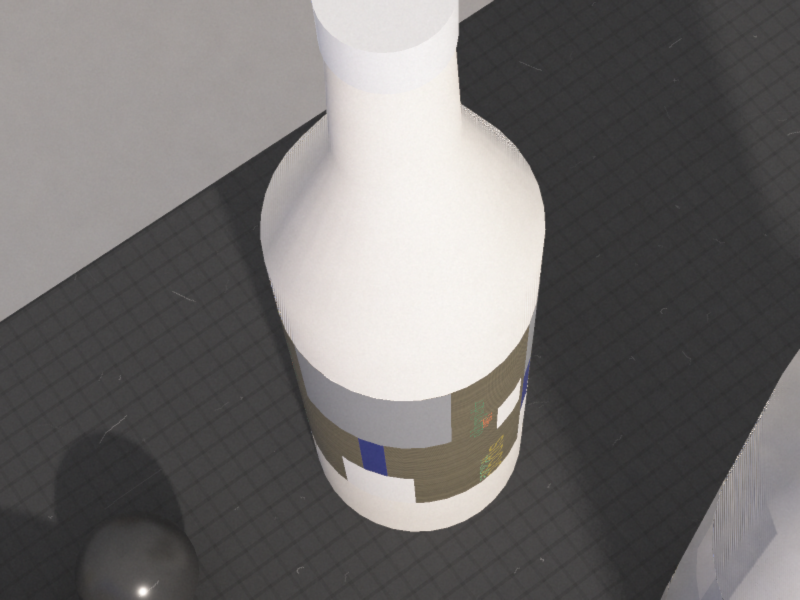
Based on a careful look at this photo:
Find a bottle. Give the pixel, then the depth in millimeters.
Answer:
(405, 270), 410 millimeters

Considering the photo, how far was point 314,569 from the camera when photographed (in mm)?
601

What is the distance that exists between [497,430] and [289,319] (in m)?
0.104

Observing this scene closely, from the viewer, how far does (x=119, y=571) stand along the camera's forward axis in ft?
1.835

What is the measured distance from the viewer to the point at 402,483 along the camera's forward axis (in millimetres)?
545

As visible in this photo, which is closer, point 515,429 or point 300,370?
point 300,370

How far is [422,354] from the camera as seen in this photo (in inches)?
16.99

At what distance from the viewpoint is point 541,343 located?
2.066 feet

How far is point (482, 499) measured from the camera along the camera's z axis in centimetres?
59.3

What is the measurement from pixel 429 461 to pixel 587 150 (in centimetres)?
18.7

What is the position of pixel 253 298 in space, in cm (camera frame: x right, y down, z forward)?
(-5.6, -0.1, 64.0)

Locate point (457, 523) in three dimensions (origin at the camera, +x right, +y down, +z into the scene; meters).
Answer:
(0.021, 0.081, 0.605)

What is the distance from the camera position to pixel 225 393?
0.626 meters

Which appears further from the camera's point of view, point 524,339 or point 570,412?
point 570,412

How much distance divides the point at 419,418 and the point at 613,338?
168mm

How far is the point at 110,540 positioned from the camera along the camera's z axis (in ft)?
1.854

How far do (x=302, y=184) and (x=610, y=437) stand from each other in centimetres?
23.8

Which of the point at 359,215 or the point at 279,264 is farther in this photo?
the point at 279,264
